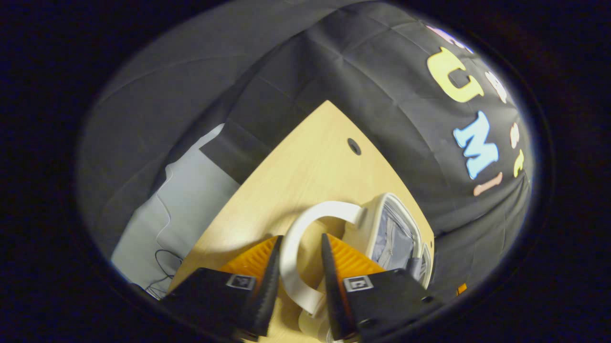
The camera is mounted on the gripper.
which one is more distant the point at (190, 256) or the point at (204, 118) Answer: point at (204, 118)
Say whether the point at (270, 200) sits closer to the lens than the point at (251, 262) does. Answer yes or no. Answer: No
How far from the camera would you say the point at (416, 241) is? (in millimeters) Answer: 254
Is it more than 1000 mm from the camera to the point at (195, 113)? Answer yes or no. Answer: No
